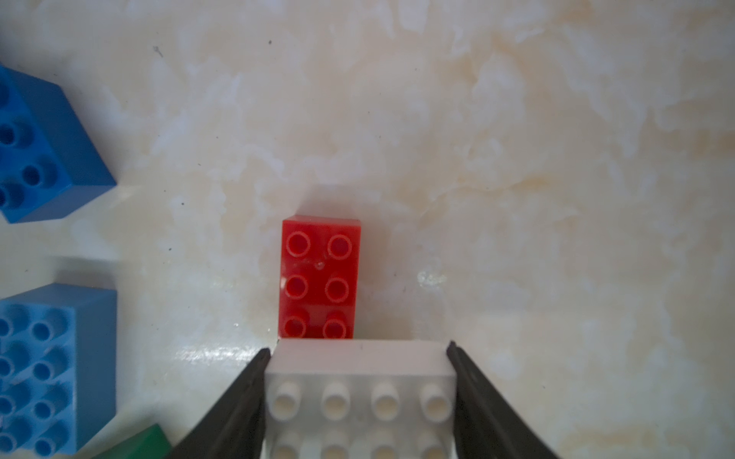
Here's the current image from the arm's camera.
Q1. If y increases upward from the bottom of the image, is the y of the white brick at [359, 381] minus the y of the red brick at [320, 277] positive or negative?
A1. negative

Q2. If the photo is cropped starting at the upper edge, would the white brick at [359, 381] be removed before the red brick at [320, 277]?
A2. no

